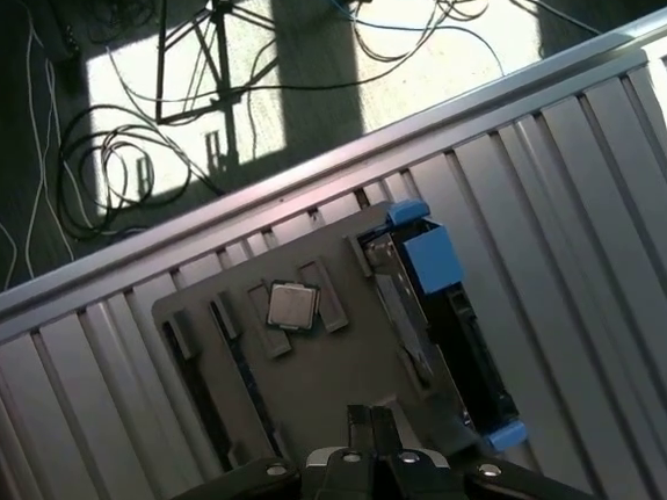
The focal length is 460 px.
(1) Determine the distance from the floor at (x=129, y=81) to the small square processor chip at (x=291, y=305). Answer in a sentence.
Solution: Measured in 3D, the distance from the floor at (x=129, y=81) to the small square processor chip at (x=291, y=305) is 43.9in.
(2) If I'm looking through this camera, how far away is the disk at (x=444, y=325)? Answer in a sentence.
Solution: Along the camera's viewing axis, the disk at (x=444, y=325) is 8.2in out.
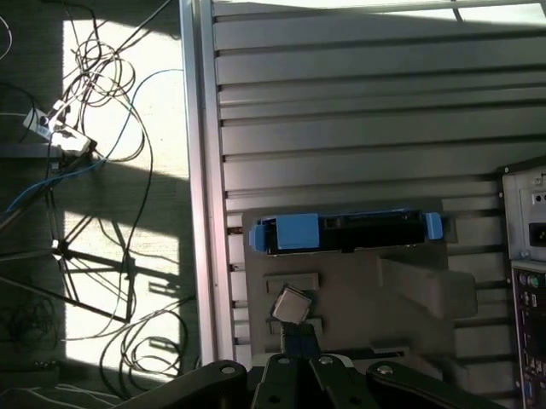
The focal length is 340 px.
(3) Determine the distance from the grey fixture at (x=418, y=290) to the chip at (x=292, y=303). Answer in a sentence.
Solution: Measured in 3D, the distance from the grey fixture at (x=418, y=290) to the chip at (x=292, y=303) is 5.3in.
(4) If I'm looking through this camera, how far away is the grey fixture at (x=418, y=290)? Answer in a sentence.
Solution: Along the camera's viewing axis, the grey fixture at (x=418, y=290) is 9.9in out.
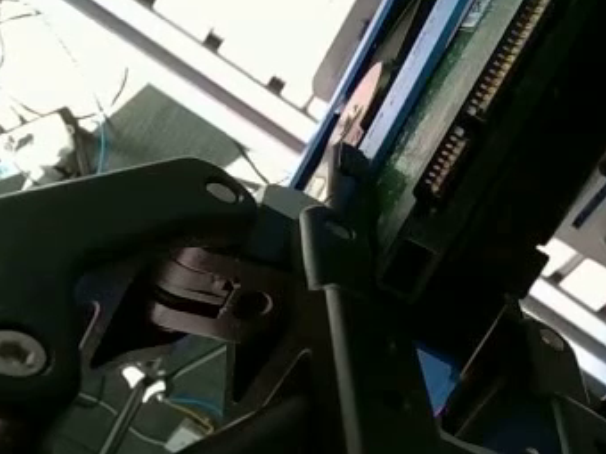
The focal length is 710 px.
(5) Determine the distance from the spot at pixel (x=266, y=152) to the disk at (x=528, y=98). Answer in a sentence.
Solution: Measured in 3D, the distance from the spot at pixel (x=266, y=152) to the disk at (x=528, y=98) is 11.5in.
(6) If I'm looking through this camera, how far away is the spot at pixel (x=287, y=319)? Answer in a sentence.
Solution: Along the camera's viewing axis, the spot at pixel (x=287, y=319) is 4.6in out.
